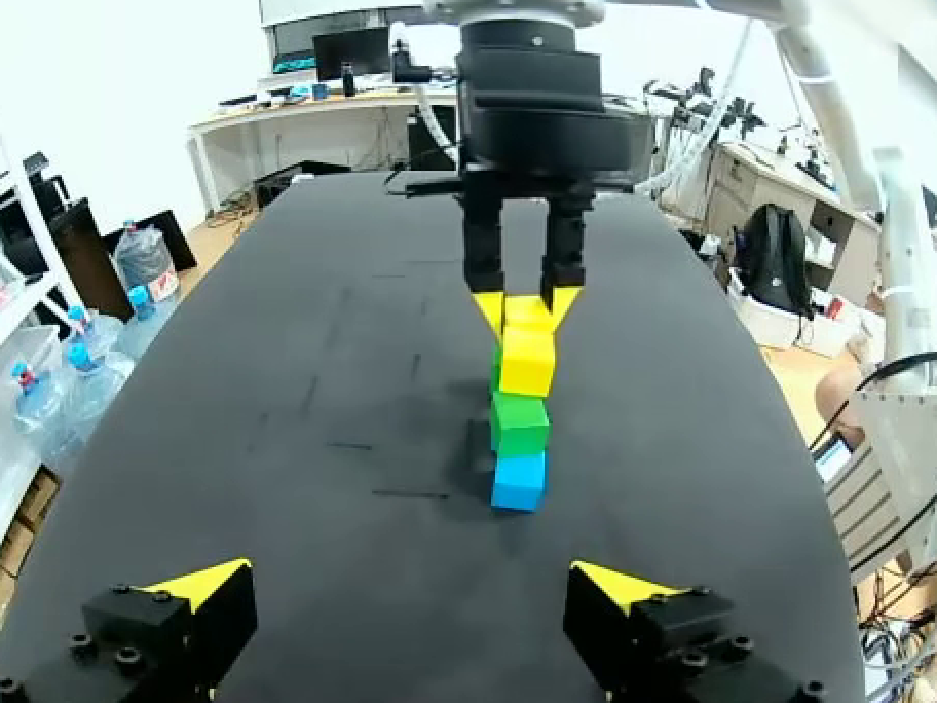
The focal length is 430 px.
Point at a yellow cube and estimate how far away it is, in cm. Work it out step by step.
Position in the image: (527, 350)
Edges: (524, 393), (530, 332)
Size in pixels = √((530 - 524)² + (393 - 332)²) = 61 px
Physical size ≈ 3.7 cm
Depth = focal length × physical size / size in pixels = 430 × 3.7 / 61 = 26.1 cm
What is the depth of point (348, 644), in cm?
22.0
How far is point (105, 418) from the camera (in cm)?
35.2
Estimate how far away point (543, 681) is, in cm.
19.8
